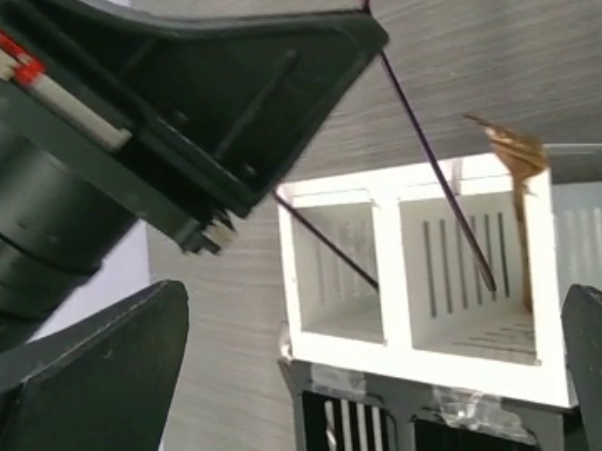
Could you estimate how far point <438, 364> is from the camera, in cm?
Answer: 30.7 cm or so.
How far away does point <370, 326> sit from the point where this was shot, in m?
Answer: The depth is 0.380 m.
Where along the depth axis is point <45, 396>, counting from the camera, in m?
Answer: 0.094 m.
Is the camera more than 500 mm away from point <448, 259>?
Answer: No
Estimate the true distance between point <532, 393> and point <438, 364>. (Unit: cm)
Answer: About 5.1 cm, straight-line.
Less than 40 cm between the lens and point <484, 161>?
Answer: Yes
